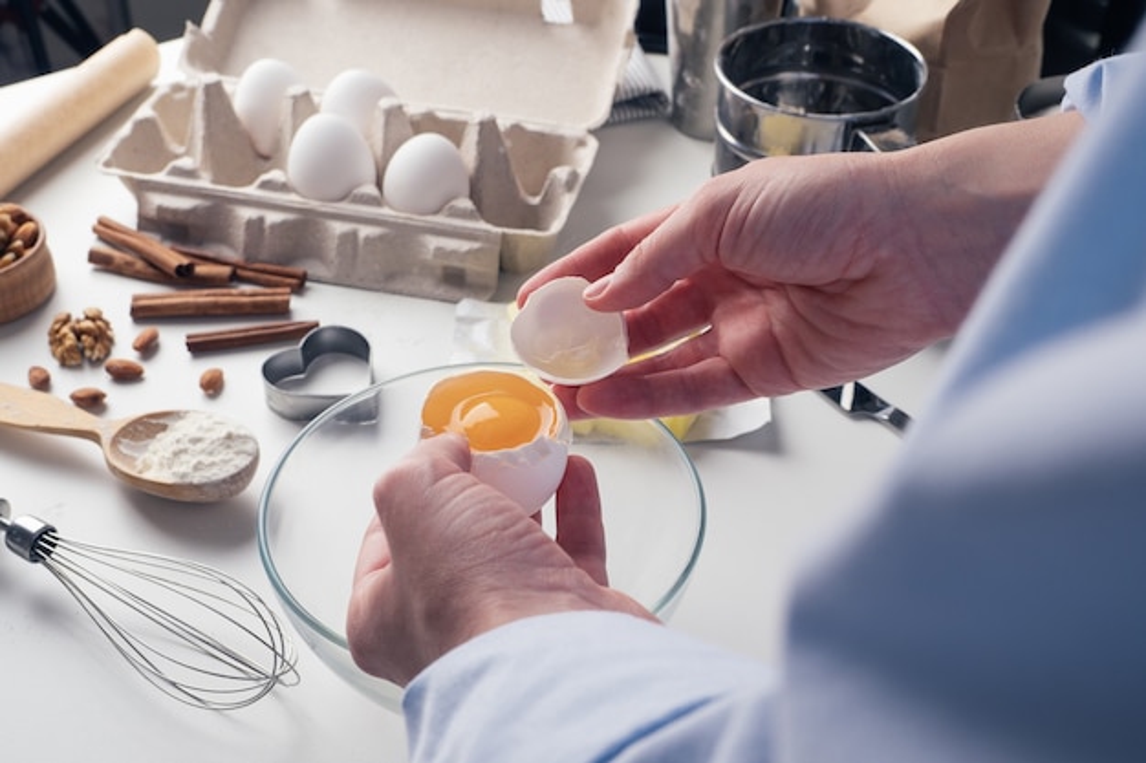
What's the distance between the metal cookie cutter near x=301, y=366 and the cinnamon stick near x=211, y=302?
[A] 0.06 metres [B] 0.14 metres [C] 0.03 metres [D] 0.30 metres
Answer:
[A]
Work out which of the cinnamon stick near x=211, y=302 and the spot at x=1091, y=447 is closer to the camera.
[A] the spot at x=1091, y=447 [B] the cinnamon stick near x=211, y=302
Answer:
[A]
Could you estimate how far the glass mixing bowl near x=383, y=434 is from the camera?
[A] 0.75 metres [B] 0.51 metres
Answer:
[A]
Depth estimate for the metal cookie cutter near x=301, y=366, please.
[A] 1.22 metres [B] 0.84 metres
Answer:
[B]
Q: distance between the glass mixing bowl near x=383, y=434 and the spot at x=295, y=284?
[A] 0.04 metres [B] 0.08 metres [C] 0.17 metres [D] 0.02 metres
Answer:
[C]
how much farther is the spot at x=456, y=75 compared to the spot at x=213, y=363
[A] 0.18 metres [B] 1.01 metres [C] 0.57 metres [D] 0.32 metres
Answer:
[A]
